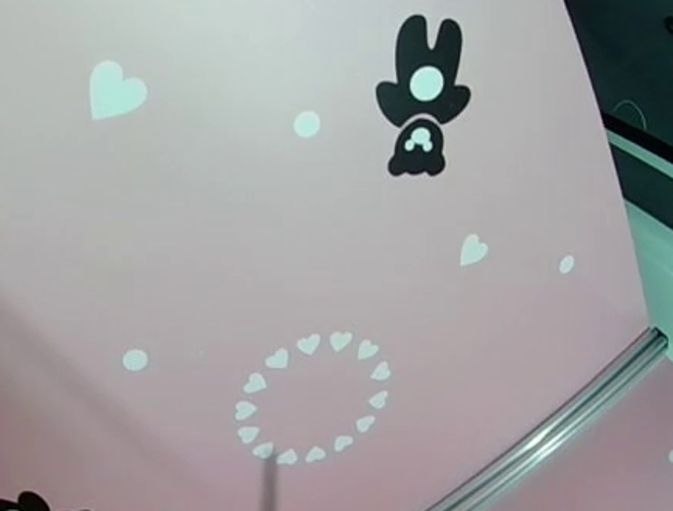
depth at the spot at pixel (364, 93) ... 53.6 cm
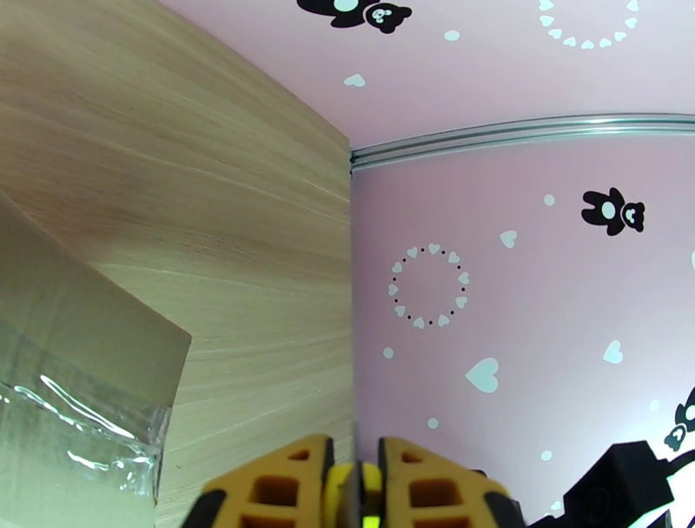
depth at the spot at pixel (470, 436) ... 63.9 cm
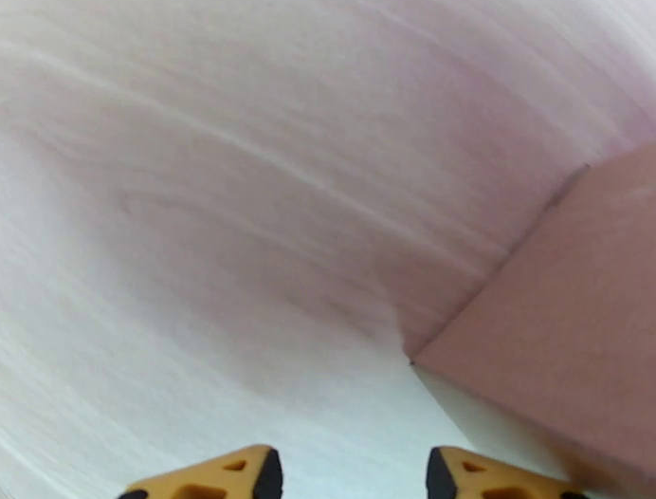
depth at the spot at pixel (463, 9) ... 16.4 cm
